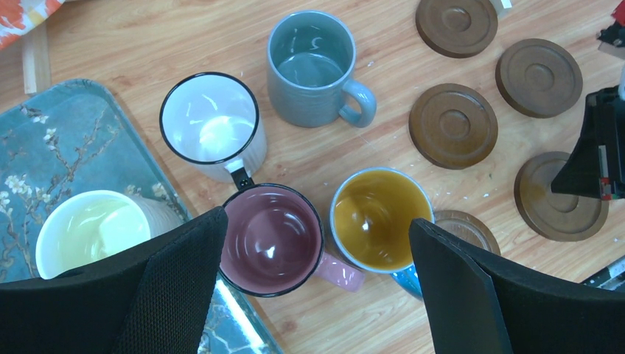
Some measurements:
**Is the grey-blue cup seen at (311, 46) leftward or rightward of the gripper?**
Left!

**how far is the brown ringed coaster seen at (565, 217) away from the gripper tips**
I estimate 37.2 cm.

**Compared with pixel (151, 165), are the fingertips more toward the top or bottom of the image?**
The fingertips are nearer the bottom of the image than pixel (151, 165).

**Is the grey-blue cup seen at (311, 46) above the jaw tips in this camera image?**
Yes.

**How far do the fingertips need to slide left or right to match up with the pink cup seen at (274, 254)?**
That's 4.9 cm to the left.

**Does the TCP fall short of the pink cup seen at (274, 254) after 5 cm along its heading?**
yes

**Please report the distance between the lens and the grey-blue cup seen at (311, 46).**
Approximately 38.0 cm.

